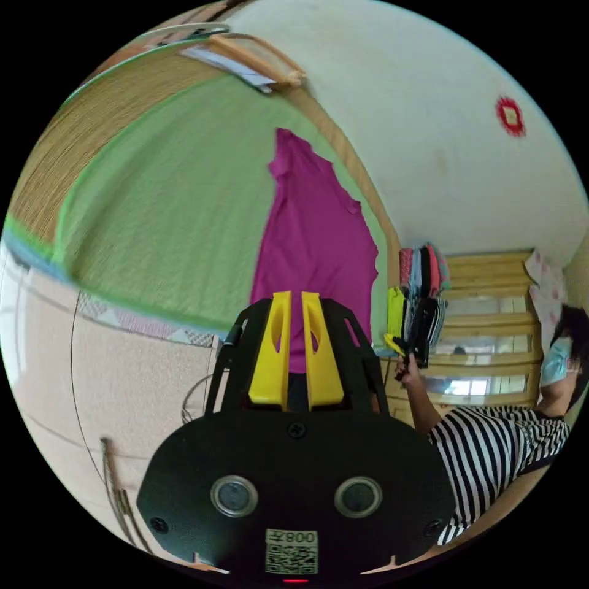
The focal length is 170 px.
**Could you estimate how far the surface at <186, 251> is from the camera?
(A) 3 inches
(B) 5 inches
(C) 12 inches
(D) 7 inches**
(D)

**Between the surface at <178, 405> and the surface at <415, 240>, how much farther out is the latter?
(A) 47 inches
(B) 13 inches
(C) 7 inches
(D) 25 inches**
(D)

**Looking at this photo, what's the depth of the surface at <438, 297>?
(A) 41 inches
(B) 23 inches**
(A)

